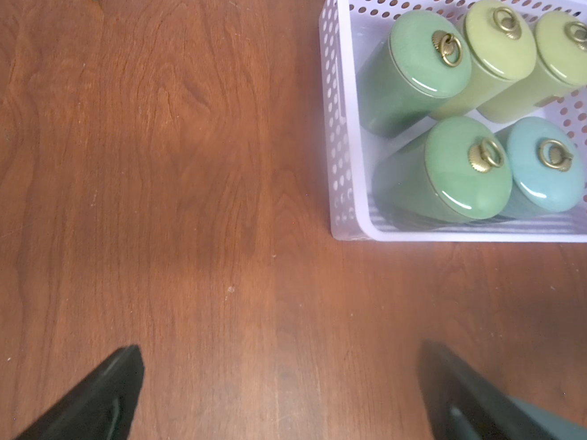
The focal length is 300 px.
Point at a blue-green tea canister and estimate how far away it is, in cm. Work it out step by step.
Location: (548, 170)
Edge pixels: (540, 117), (541, 214)
Size in pixels = √((541 − 540)² + (214 − 117)²) = 97 px
Physical size ≈ 7.8 cm
Depth = focal length × physical size / size in pixels = 300 × 7.8 / 97 = 24.1 cm
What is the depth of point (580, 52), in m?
0.293
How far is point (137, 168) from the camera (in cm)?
25.8
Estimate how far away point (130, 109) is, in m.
0.269
